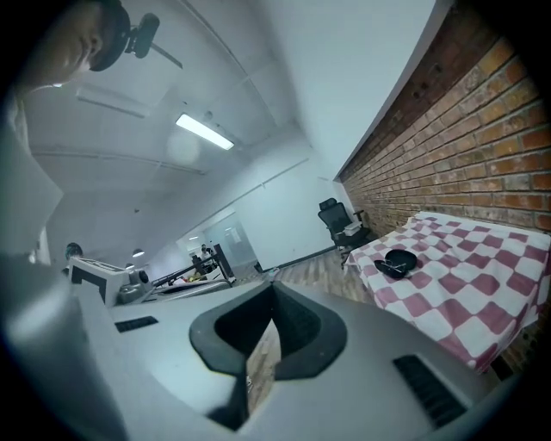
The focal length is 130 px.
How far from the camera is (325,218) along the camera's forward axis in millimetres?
2270

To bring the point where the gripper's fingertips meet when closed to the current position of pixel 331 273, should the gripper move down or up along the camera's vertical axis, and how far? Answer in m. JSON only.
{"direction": "down", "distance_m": 0.839}

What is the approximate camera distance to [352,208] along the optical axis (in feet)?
8.057

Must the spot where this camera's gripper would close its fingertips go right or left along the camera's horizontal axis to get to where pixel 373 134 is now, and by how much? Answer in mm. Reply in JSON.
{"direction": "right", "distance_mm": 797}

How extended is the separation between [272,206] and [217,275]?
1.916 meters

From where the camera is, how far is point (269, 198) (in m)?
3.130

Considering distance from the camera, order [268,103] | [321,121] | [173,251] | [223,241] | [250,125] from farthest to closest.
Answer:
[173,251] > [223,241] > [250,125] > [268,103] > [321,121]

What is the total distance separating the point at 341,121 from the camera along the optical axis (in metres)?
0.929

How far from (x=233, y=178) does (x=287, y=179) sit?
147.8cm

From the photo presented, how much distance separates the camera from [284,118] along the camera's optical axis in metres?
2.506

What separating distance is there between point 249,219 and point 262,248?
84.2 centimetres

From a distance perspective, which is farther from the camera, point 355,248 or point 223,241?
point 223,241

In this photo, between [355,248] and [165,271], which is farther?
[165,271]

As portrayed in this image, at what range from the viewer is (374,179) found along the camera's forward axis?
3.722ft

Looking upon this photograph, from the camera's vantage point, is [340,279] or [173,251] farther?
[173,251]

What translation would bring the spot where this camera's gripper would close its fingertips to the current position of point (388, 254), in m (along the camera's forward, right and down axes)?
(0.372, 0.531, 0.114)

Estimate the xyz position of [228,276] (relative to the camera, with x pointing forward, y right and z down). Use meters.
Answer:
(3.701, -1.434, 1.779)

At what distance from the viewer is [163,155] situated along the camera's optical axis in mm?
2147

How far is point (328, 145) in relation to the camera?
1.633m

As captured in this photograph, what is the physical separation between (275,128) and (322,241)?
9.678ft

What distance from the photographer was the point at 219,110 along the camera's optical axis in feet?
5.858

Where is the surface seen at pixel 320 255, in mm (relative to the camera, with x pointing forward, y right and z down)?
(2888, 1063, 865)

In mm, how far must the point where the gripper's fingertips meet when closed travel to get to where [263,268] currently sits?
3601

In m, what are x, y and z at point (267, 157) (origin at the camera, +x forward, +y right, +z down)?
(3.011, -0.191, -1.497)

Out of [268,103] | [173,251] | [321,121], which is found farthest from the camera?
[173,251]

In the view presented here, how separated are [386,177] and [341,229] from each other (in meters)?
1.359

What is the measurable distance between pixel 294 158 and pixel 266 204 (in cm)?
127.2
